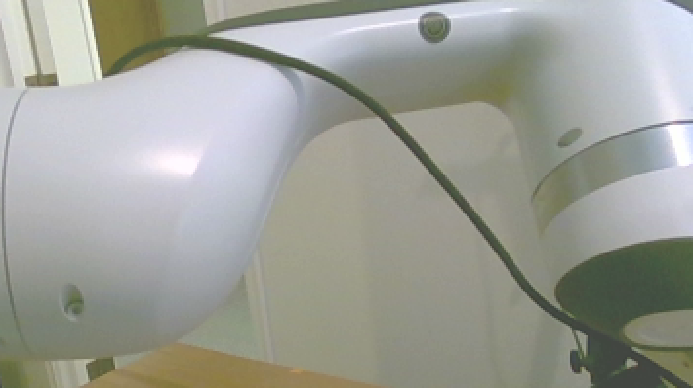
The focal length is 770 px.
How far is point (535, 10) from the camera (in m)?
0.343
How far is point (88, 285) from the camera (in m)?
0.266
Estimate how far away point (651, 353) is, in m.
0.489
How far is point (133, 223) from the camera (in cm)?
26.5
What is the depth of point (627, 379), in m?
0.538
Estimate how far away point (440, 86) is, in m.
0.362
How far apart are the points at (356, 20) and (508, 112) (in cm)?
9.4
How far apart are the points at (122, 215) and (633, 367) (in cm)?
40.3
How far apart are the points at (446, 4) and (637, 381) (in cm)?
31.9
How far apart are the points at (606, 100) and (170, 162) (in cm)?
18.2
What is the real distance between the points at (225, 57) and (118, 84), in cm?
4.5
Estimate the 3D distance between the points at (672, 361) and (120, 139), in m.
0.372
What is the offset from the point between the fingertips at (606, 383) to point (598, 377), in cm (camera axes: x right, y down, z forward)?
-1.1, -0.7, -1.4
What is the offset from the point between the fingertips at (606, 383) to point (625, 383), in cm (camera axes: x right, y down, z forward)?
-0.4, -0.7, -4.4
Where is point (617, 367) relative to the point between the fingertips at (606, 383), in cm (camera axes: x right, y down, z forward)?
-1.0, -1.8, -4.3
